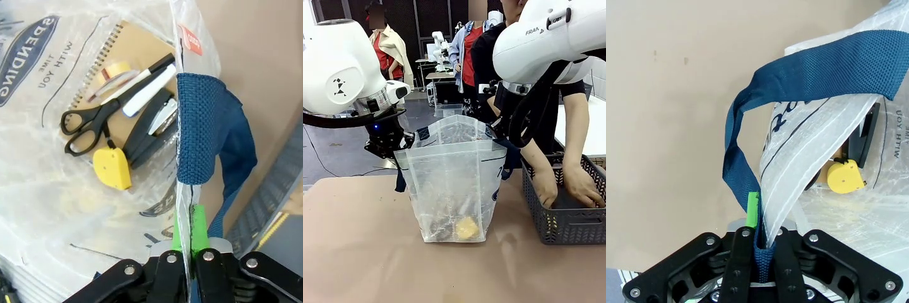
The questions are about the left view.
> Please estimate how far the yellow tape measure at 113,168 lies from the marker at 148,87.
That's roughly 12.0cm.
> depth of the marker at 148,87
Estimated at 34.5cm.
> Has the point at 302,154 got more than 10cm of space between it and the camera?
Yes.
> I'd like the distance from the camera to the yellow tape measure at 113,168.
35.6cm from the camera.
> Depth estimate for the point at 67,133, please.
The point at 67,133 sits about 40.7cm away.
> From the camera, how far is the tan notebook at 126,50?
The depth is 38.0cm.
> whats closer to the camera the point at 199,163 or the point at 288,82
the point at 199,163
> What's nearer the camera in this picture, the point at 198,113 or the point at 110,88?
It looks like the point at 198,113 is nearer.
